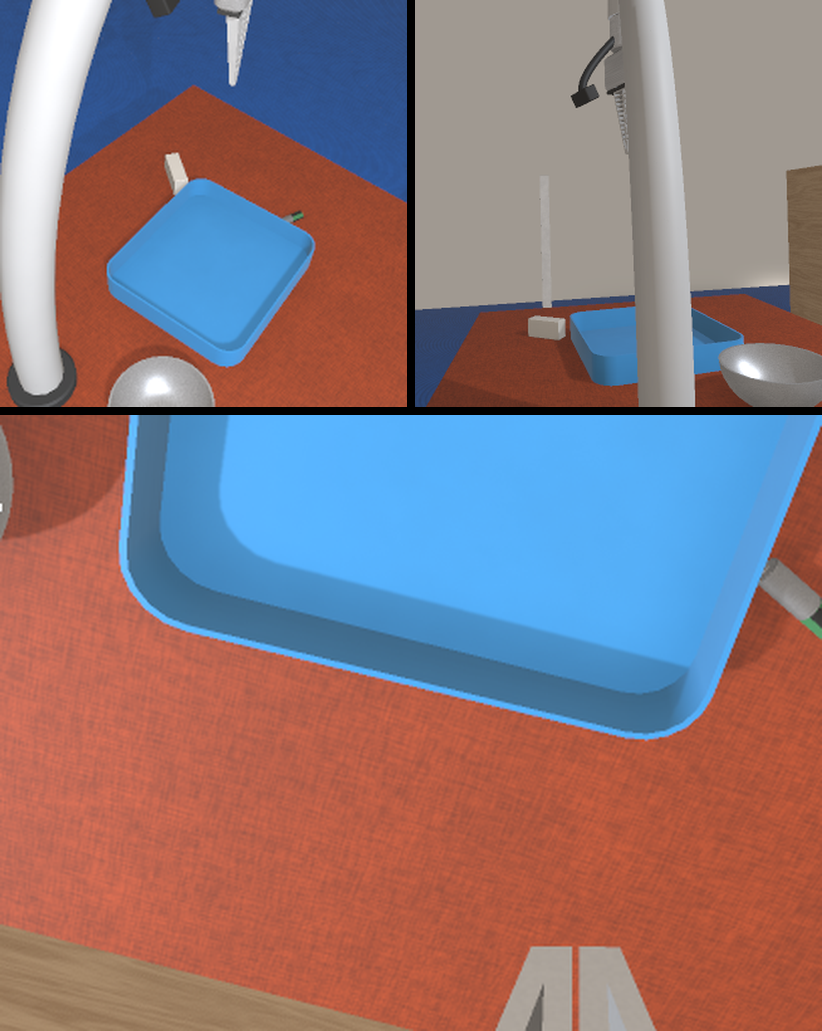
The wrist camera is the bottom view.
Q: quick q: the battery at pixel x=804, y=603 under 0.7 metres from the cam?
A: Yes
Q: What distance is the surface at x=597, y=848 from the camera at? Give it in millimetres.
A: 518 millimetres
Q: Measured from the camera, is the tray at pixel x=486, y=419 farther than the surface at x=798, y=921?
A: No
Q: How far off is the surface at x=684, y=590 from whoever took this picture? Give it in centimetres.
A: 43.4 centimetres
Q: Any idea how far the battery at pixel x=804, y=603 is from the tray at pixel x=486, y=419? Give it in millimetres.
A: 163 millimetres
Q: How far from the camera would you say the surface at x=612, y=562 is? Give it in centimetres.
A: 43.2 centimetres
